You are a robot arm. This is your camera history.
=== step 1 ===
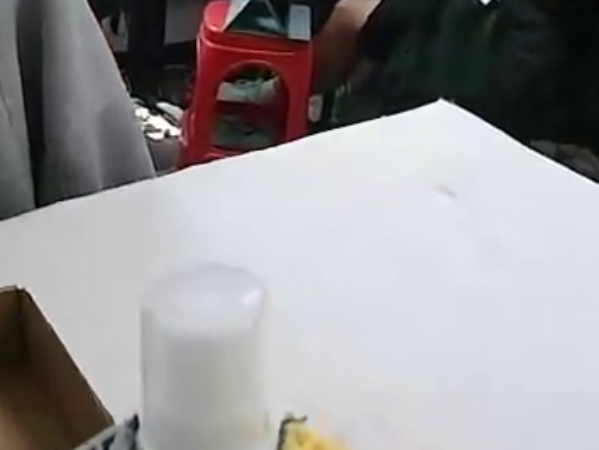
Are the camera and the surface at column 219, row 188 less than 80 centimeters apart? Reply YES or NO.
YES
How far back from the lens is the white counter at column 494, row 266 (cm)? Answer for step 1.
approx. 55.2 centimeters
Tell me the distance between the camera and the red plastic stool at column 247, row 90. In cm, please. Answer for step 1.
approx. 180.7 centimeters
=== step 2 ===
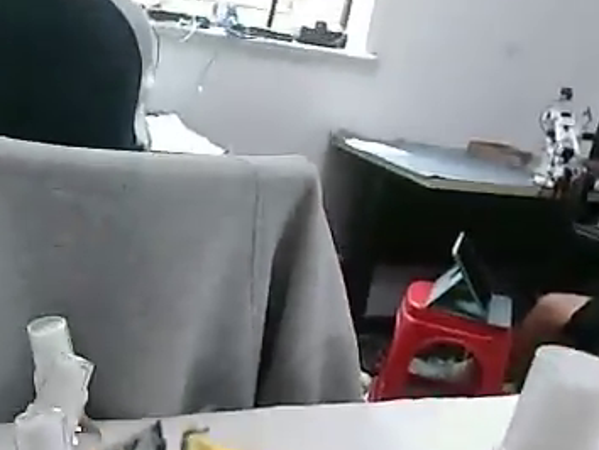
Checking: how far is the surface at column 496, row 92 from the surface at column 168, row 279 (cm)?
approx. 212.9 centimeters
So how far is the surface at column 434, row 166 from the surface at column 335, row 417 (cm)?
approx. 148.8 centimeters
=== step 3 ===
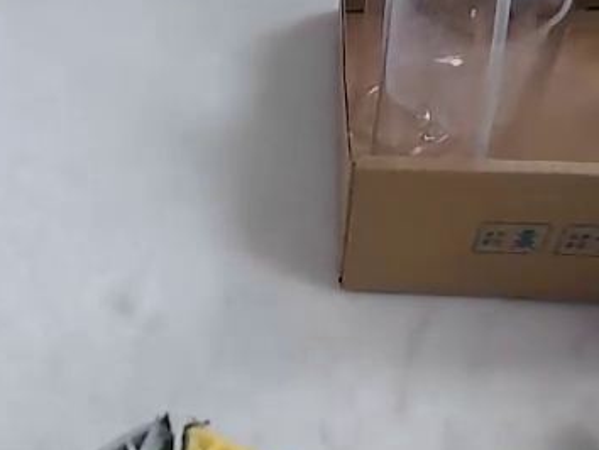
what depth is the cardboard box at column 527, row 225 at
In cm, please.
approx. 20.9 centimeters
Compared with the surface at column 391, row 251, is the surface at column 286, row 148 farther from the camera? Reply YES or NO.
YES
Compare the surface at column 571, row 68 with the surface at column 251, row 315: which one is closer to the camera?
the surface at column 251, row 315
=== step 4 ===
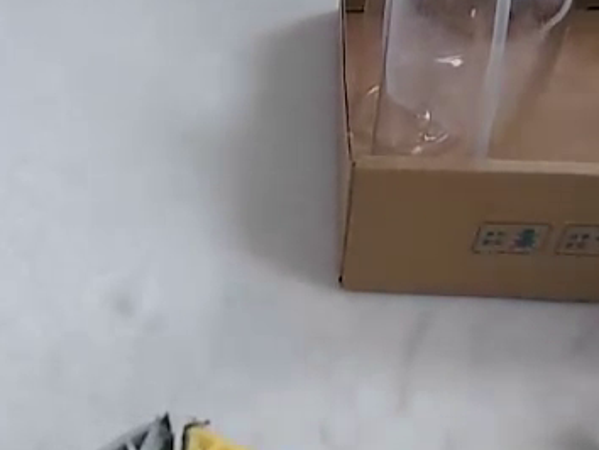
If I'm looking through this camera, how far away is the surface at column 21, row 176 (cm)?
approx. 28.9 centimeters
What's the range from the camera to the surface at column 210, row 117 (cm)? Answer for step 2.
approx. 215.8 centimeters
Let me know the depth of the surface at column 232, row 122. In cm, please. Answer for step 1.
approx. 182.5 centimeters
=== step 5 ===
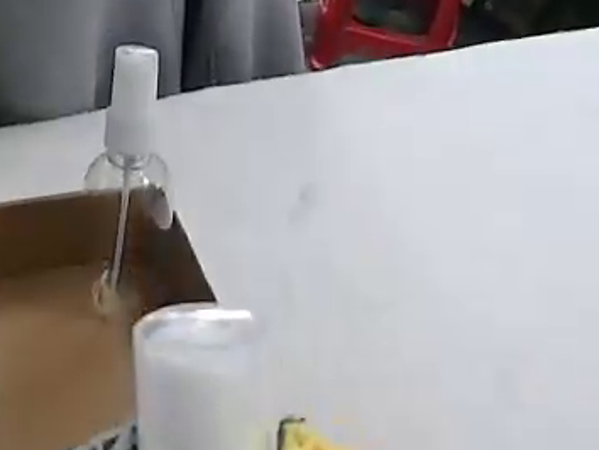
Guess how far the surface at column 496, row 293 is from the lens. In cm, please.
approx. 45.7 centimeters
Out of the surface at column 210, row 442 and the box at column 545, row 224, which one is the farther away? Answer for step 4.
the box at column 545, row 224
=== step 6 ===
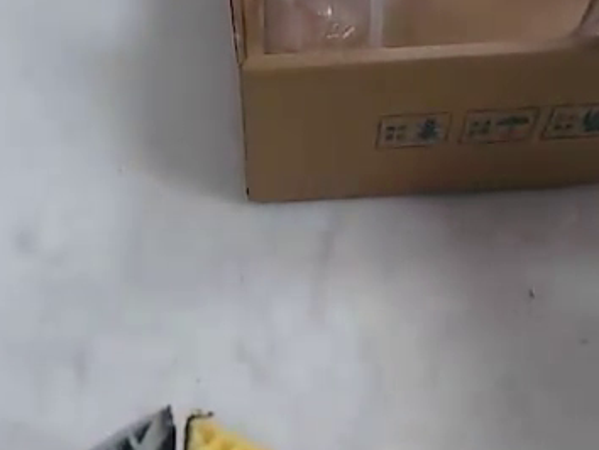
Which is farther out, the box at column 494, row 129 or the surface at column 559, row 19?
the surface at column 559, row 19
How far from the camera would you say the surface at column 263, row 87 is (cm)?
approx. 19.8 centimeters
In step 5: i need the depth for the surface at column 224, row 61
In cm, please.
approx. 55.9 centimeters
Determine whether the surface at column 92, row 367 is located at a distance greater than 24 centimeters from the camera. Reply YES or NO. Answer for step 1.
YES
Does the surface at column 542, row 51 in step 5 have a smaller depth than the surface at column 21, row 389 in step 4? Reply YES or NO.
NO
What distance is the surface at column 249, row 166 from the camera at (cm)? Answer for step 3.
approx. 26.6 centimeters
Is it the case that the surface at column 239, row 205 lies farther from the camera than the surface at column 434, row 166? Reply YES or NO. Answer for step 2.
NO
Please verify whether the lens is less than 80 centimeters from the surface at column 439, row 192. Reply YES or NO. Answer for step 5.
YES
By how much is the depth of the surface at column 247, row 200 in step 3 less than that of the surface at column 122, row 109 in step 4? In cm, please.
6.1 centimeters
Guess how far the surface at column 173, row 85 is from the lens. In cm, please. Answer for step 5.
approx. 54.6 centimeters
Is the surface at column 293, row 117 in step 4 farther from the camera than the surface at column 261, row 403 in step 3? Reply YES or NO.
YES
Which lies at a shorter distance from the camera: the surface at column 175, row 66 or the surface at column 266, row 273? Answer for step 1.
the surface at column 266, row 273
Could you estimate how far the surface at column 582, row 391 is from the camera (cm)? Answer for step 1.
approx. 45.9 centimeters
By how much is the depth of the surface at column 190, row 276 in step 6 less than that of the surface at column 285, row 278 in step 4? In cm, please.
4.9 centimeters
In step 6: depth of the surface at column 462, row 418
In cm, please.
approx. 19.1 centimeters
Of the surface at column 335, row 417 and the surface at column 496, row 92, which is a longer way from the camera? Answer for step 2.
the surface at column 496, row 92
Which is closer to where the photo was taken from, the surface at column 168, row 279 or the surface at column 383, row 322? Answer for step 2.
the surface at column 168, row 279
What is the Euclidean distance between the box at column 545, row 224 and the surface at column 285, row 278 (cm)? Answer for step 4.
approx. 8.4 centimeters
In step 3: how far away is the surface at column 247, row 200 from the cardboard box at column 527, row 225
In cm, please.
approx. 9.0 centimeters
